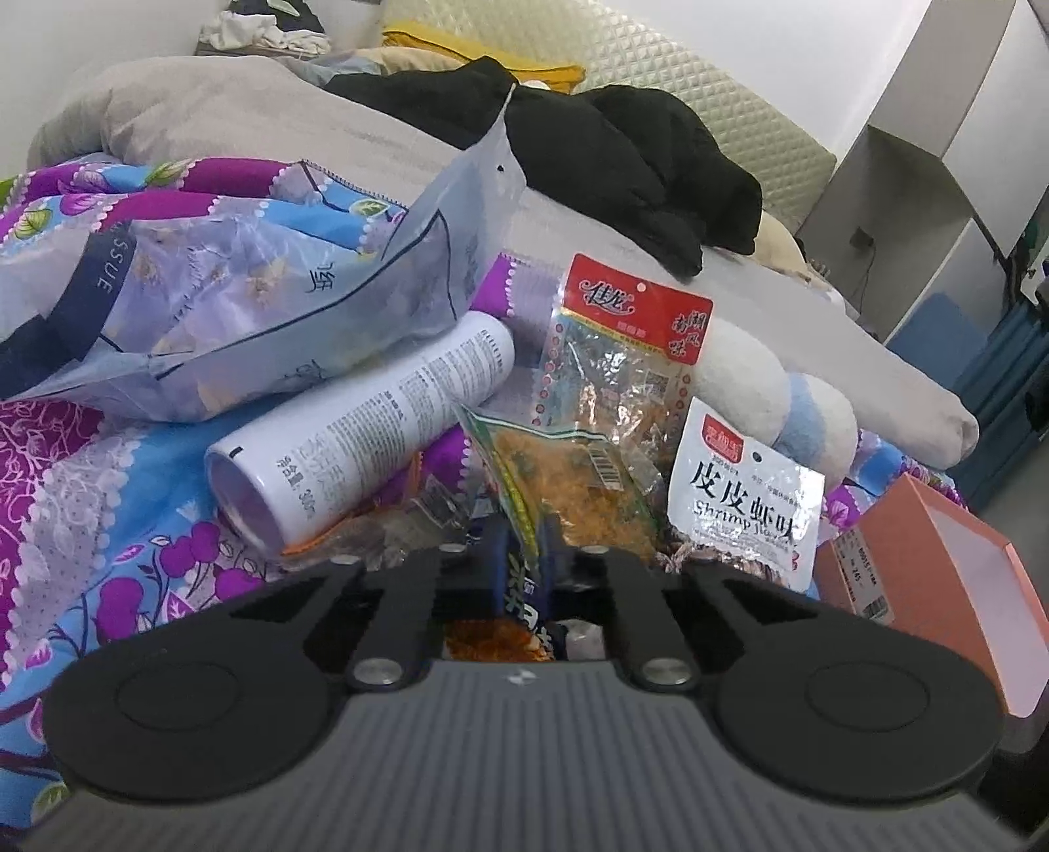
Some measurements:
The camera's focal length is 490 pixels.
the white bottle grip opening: 5.0 cm
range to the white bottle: 17.5 cm
